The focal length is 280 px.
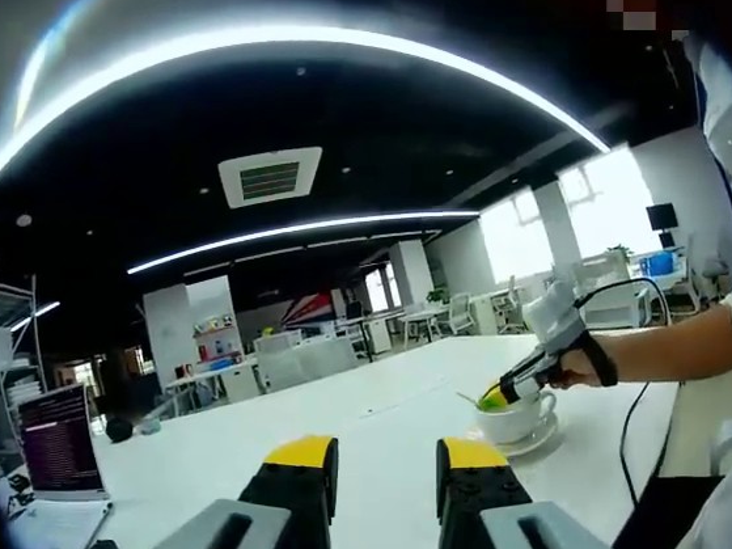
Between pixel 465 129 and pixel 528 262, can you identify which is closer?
pixel 465 129

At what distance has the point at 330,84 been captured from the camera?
1.78 metres

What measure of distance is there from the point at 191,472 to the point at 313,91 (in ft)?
7.62

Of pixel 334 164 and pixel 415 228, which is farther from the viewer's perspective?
pixel 415 228

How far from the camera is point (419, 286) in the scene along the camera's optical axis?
563.9 centimetres

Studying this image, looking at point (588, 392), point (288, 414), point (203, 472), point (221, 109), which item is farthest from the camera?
point (221, 109)

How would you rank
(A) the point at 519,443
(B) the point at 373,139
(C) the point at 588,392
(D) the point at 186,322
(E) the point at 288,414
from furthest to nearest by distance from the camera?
(D) the point at 186,322
(B) the point at 373,139
(E) the point at 288,414
(C) the point at 588,392
(A) the point at 519,443

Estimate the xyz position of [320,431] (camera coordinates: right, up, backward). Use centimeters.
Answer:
(-10.8, -35.1, -54.8)

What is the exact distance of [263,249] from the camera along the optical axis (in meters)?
4.87

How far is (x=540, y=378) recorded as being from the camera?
0.896 feet

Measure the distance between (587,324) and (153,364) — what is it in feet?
21.15

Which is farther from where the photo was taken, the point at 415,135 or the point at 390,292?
the point at 390,292

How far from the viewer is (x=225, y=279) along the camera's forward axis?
395.3 cm

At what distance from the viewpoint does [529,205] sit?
4684 millimetres

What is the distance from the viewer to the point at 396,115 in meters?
2.35

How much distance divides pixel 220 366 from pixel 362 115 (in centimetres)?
342.3

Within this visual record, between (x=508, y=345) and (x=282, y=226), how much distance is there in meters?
3.70

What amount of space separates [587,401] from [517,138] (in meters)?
3.70

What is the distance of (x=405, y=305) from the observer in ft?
18.08

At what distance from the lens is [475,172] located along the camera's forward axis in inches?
151.98

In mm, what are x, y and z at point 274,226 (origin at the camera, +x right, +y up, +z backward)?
(-1352, 744, -3919)

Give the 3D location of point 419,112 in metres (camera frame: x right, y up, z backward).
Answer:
(0.492, 1.611, -2.342)

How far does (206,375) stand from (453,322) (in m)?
3.54
